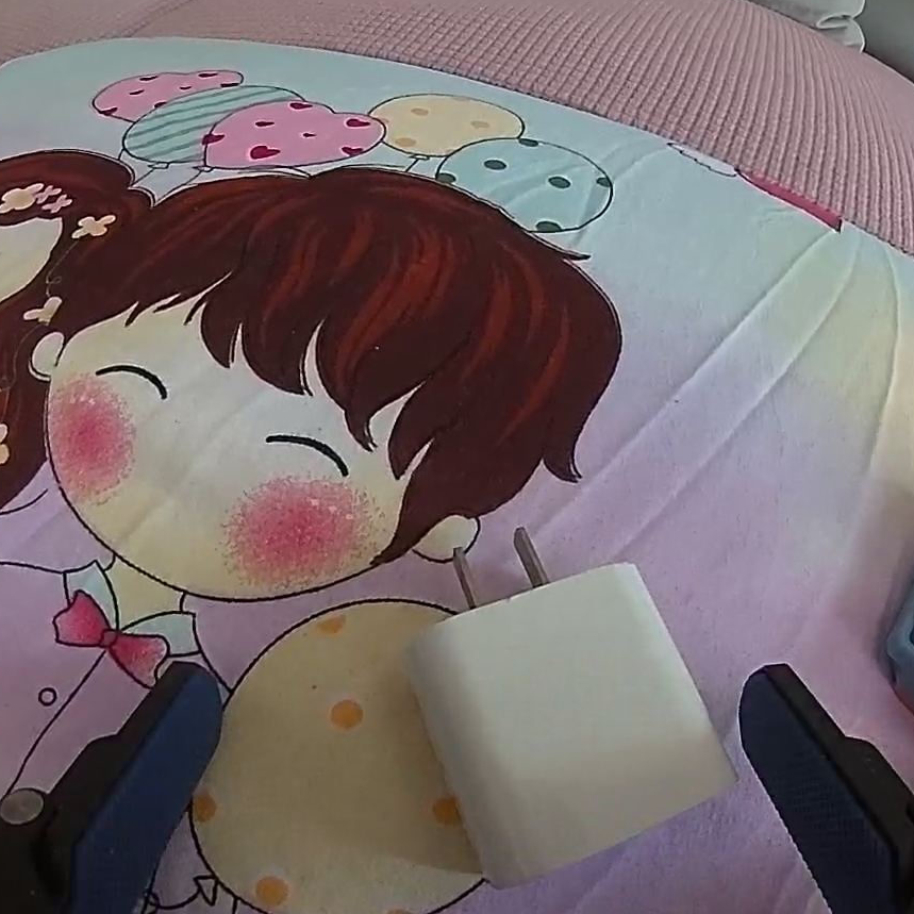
Q: Estimate where the white charger is relative to the camera in 3D, returning x, y, z in centimeters with axes x right, y down, z forward.
A: (1.4, 3.5, 9.1)
